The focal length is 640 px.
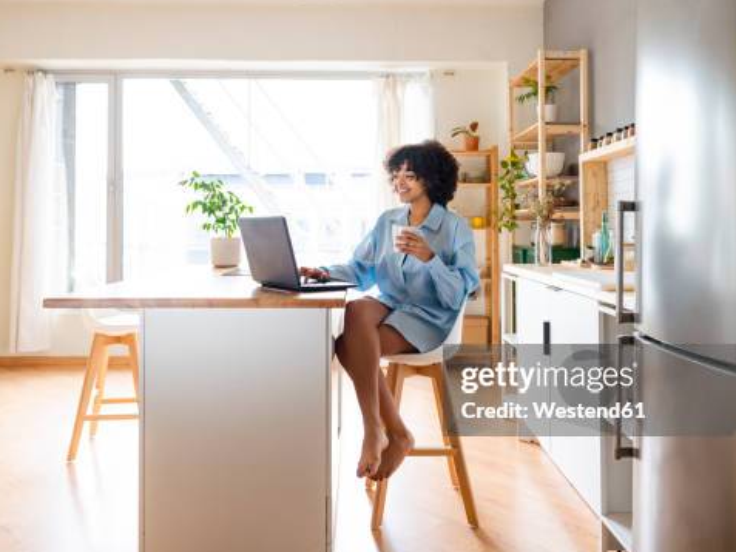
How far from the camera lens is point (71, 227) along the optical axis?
5172 millimetres

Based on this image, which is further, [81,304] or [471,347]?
[471,347]

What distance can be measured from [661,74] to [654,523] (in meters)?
0.99

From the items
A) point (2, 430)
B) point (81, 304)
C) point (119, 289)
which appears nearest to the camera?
point (81, 304)

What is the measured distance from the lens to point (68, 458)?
2812 mm

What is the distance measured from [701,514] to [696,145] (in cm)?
73

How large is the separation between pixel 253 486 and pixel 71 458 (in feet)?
4.78

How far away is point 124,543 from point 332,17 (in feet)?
13.0

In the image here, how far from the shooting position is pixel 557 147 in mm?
4401

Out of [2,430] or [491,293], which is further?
[491,293]

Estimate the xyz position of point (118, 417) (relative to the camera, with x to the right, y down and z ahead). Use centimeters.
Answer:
(-111, 63, 282)

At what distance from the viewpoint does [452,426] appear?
7.32 feet

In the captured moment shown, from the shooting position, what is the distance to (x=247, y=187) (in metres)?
5.26

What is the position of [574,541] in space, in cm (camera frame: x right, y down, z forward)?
(67, 87, 208)

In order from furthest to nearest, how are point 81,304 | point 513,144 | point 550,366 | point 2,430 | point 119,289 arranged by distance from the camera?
point 513,144
point 2,430
point 550,366
point 119,289
point 81,304

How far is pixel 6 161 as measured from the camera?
5.06m

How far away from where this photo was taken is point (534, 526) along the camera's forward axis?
7.22 ft

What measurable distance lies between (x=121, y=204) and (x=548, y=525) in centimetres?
424

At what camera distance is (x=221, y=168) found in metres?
5.26

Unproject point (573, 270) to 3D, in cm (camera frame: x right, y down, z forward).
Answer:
(88, -2, 277)

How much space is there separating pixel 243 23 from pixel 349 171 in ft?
4.50

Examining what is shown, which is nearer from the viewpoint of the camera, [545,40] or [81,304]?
[81,304]

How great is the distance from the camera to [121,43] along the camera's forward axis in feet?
15.6
